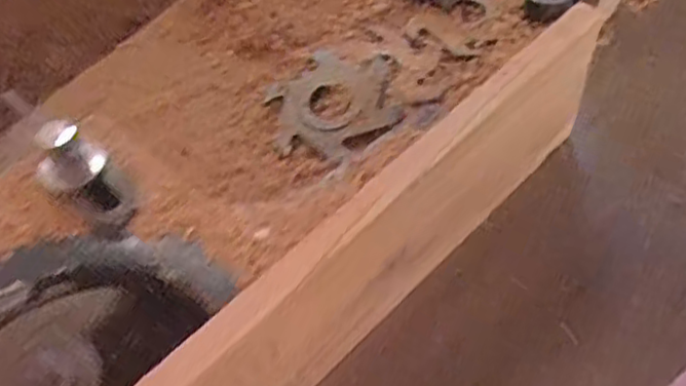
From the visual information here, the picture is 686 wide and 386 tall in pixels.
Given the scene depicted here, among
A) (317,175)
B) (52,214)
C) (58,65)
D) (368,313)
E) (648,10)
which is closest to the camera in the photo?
(52,214)

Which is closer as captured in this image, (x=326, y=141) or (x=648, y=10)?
(x=326, y=141)

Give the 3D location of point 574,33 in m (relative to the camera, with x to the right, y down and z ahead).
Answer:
(0.153, -0.105, 0.470)

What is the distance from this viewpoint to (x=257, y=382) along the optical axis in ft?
1.25

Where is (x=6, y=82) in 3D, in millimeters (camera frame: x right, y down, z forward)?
(-493, -162, 1045)

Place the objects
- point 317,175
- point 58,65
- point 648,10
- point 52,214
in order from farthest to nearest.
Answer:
1. point 58,65
2. point 648,10
3. point 317,175
4. point 52,214

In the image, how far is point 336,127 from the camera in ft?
1.86

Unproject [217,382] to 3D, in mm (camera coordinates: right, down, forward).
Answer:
(-65, 98, 367)

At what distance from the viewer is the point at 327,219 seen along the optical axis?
0.39 meters

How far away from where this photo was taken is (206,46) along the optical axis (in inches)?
25.45

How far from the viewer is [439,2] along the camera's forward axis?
0.64m

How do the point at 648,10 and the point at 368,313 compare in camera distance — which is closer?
the point at 368,313

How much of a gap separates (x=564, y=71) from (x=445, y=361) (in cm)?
23.3

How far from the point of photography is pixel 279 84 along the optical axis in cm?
60.4

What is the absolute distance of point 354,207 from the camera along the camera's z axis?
387 mm

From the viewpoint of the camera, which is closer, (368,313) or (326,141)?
(368,313)

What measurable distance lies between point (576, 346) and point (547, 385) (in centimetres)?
3.6

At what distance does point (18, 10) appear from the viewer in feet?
3.64

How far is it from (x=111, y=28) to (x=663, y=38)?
939mm

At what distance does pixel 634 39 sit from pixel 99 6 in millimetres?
932

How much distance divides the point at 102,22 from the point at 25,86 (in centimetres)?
21.9

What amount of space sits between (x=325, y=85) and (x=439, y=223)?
19.1 centimetres

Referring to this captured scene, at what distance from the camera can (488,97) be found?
1.412ft
